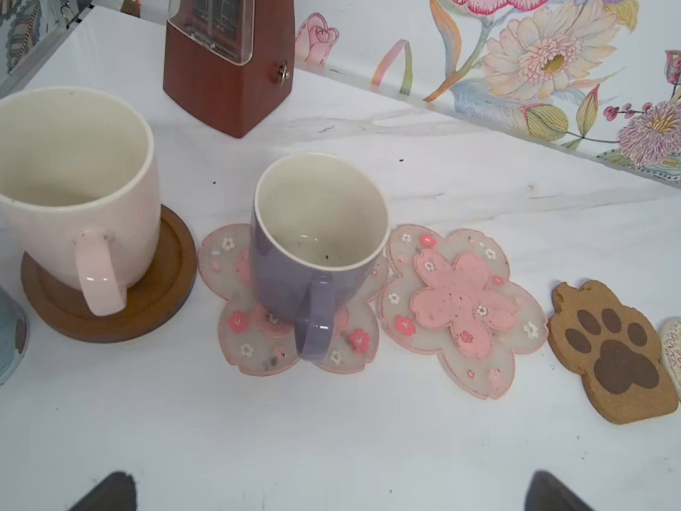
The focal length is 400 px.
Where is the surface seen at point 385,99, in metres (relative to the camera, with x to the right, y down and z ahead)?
(0.051, -0.169, 0.478)

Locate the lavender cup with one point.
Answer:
[316, 247]

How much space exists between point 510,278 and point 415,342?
0.413 ft

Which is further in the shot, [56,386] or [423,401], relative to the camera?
[423,401]

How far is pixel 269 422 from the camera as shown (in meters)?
0.260

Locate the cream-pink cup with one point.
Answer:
(66,193)

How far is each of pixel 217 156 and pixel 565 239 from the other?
359 mm

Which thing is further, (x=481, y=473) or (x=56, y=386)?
(x=481, y=473)

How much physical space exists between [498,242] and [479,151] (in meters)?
0.121

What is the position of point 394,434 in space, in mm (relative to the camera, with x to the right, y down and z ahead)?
(37, 116, 276)

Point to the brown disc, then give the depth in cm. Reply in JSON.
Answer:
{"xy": [161, 305], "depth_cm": 27.2}

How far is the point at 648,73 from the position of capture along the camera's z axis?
488 mm

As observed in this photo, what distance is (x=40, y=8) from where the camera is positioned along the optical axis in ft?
1.462

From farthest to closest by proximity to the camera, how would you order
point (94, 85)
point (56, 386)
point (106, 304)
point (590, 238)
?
point (590, 238), point (94, 85), point (56, 386), point (106, 304)

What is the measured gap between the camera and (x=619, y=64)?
48.1 centimetres

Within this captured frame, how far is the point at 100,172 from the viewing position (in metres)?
0.247

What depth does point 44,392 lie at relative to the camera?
0.773ft

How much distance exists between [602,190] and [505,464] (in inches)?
13.98

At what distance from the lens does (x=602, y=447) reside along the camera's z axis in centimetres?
31.2

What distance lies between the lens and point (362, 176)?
276 millimetres

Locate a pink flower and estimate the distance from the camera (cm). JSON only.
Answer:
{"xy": [241, 322], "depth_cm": 28.9}
